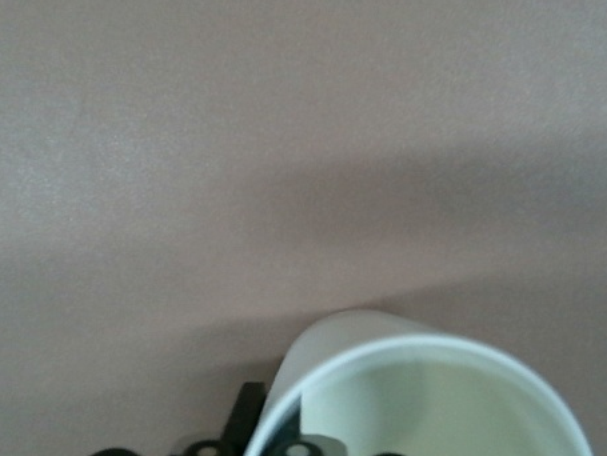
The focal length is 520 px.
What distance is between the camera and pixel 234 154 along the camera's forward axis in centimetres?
17.8

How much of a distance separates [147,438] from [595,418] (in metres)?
0.165

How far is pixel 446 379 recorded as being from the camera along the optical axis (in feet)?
0.588

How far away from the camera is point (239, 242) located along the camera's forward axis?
0.592 ft

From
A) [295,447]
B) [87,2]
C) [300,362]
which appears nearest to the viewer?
[295,447]

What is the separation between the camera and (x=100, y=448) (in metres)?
0.186

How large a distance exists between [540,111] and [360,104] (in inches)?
2.45

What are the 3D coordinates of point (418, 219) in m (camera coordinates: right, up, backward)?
(0.040, 0.003, -0.181)

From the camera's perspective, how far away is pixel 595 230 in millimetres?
182

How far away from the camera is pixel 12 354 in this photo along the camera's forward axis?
0.600 feet

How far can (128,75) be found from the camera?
17.5 centimetres

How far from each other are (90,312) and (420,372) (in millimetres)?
120

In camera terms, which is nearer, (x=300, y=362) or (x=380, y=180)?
(x=300, y=362)

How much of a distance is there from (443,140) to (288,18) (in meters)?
0.067

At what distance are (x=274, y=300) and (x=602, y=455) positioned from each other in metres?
0.135

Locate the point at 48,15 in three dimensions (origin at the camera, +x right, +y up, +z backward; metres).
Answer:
(-0.085, 0.071, -0.173)

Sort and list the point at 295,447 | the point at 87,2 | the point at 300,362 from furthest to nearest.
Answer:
1. the point at 87,2
2. the point at 300,362
3. the point at 295,447

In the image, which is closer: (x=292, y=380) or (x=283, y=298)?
(x=292, y=380)

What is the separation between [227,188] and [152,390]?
0.078m

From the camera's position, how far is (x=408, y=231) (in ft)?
0.594

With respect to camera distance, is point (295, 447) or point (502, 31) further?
point (502, 31)

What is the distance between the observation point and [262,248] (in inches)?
7.12

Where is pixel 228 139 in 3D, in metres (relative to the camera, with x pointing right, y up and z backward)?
(-0.026, 0.030, -0.177)
